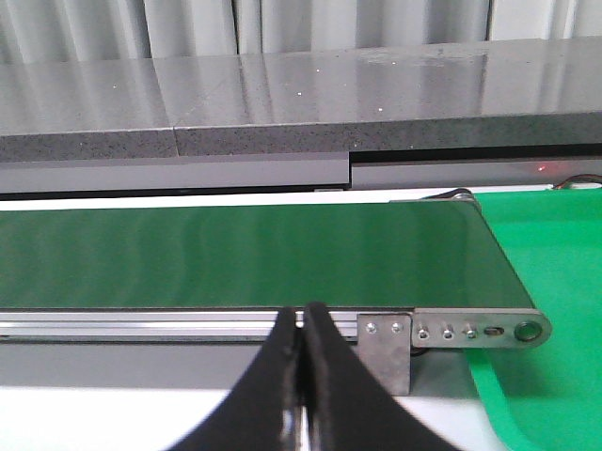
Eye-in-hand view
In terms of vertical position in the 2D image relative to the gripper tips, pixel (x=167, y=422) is further down.
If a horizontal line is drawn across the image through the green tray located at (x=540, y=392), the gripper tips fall above it.
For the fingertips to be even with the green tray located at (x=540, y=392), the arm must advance 5.9in.
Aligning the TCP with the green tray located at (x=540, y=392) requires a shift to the right.
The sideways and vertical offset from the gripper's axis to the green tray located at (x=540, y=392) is 6.1in to the right and 5.8in down.
